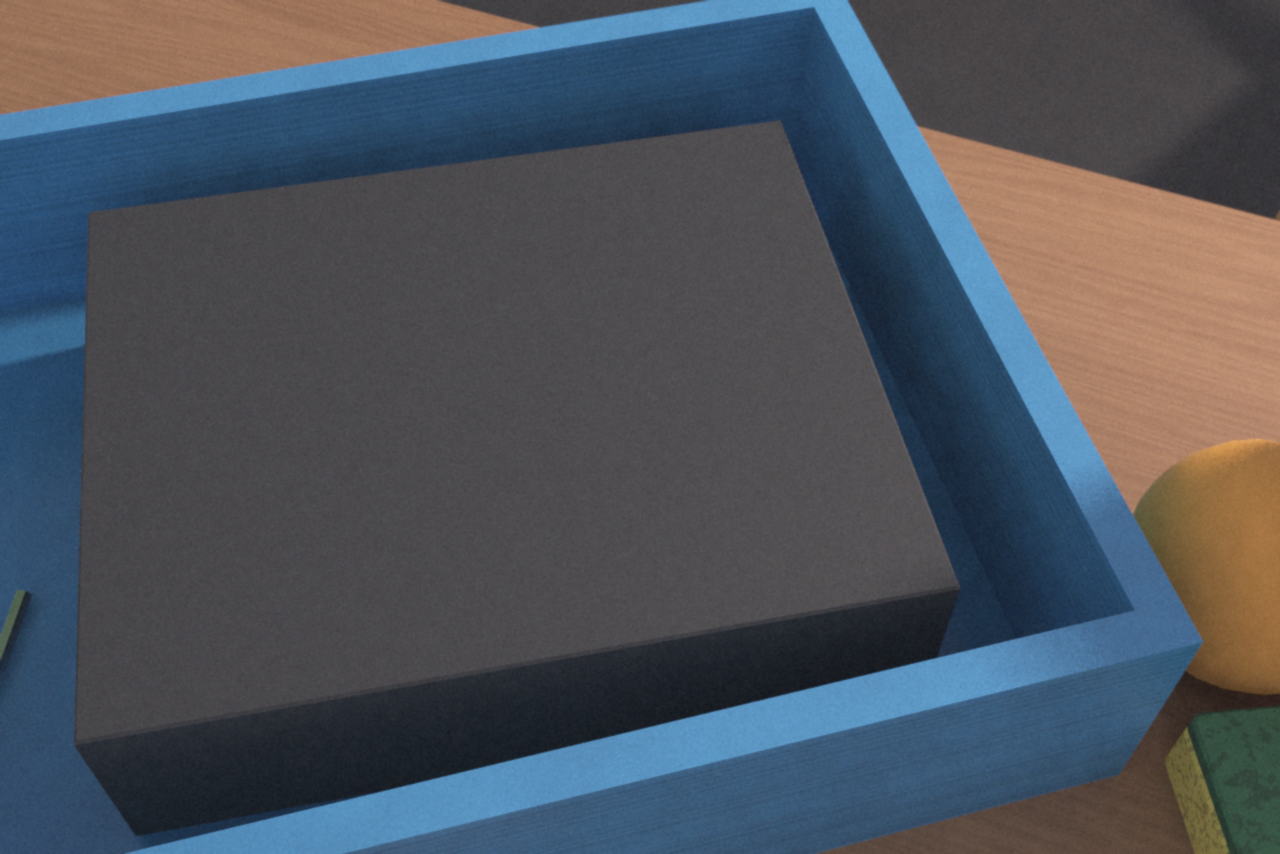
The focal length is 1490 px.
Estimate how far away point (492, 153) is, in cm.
50.8
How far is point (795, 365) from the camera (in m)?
0.421
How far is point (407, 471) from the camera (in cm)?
39.8
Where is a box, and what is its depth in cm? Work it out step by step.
Location: (476, 472)
Endpoints: (80, 530), (880, 382)
Size in pixels = sqrt((880 - 80)^2 + (530 - 382)^2) = 814 px
Physical size ≈ 21.7 cm
Distance = focal length * physical size / size in pixels = 1490 * 21.7 / 814 = 39.7 cm
